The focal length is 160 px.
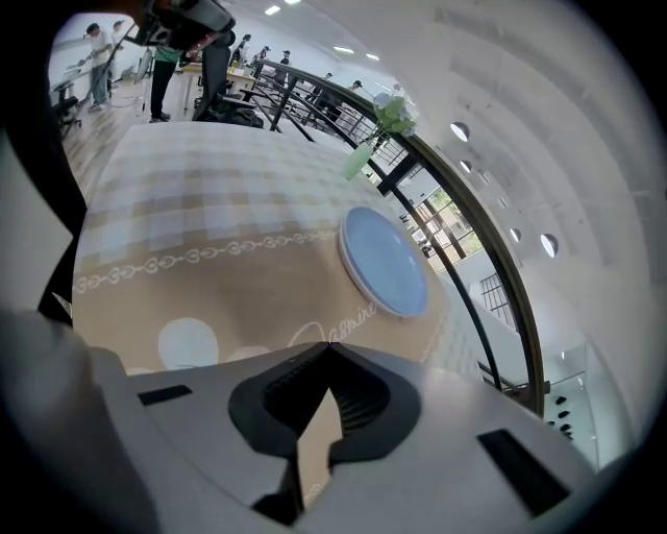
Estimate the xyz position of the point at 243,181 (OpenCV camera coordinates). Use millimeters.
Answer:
(-159, -149, 241)

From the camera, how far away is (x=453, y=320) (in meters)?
0.445

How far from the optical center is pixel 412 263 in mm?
370

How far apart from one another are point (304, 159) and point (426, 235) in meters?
0.569

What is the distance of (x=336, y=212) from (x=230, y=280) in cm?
26.2

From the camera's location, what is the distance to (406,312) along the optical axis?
26.0 cm

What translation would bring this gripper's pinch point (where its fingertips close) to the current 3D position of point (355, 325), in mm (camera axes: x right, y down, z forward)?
(43, 39, 121)

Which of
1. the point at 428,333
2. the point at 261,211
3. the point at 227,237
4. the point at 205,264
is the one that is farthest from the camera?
the point at 428,333

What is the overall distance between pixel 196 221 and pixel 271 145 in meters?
0.327

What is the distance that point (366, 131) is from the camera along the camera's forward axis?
3308mm

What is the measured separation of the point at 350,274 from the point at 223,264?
0.182 metres

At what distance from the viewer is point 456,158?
3.993 m

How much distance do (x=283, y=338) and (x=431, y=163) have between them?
73.4 centimetres

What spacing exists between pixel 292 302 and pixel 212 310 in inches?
3.66

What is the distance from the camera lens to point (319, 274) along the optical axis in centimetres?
23.7

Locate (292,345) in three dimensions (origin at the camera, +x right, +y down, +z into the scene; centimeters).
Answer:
(-4.6, 9.3, 16.7)

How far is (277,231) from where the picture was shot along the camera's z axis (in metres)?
0.232

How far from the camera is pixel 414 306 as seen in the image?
11.37 inches

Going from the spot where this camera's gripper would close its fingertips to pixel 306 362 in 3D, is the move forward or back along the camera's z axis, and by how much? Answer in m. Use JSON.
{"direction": "back", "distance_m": 0.024}

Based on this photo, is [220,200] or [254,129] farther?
[254,129]

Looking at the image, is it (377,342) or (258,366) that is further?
(377,342)

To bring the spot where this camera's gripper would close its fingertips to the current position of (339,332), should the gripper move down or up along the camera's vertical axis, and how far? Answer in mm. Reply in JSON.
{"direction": "down", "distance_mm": 40}

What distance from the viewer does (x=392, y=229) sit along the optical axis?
0.382 metres

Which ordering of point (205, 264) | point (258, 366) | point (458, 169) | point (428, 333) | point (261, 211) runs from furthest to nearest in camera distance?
point (458, 169)
point (428, 333)
point (261, 211)
point (205, 264)
point (258, 366)

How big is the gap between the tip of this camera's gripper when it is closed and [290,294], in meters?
0.103

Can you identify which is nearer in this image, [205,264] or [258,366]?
[258,366]

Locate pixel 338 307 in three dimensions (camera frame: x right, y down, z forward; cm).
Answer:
(0.9, 6.2, 22.7)
